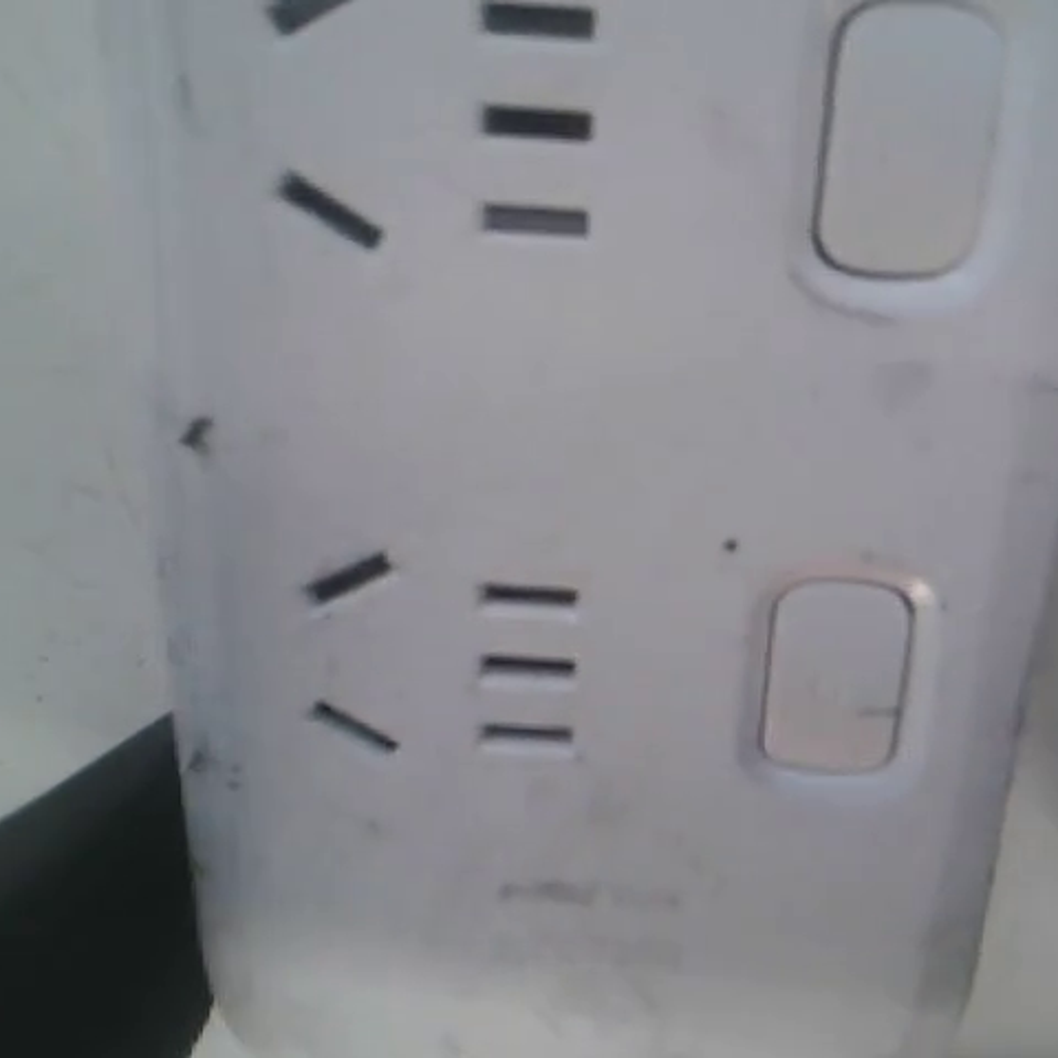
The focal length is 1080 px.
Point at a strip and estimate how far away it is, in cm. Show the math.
Position in the image: (607, 422)
Endpoints: (157, 529), (1054, 529)
Size in pixels = 1054 − 157 = 897 px
Actual size ≈ 6.8 cm
Distance from the camera = focal length × actual size ÷ size in pixels = 1080 × 6.8 ÷ 897 = 8.2 cm
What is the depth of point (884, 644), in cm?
8.3
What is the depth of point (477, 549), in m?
0.082
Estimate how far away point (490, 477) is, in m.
0.080
